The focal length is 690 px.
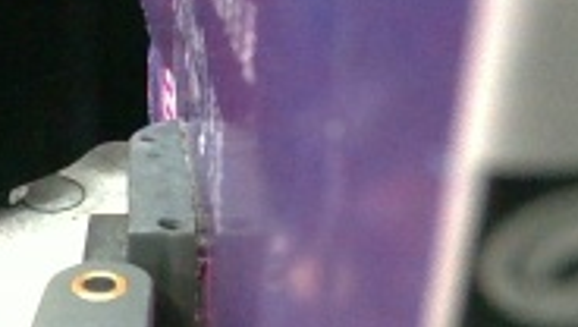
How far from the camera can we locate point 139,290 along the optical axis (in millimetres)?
79

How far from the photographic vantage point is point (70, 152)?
5.555 ft

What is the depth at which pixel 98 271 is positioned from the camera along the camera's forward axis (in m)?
0.081

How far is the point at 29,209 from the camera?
1683 mm

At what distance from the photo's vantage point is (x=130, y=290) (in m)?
0.078

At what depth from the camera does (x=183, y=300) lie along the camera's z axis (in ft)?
0.311

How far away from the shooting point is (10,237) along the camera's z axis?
5.103ft

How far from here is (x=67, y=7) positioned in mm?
1515
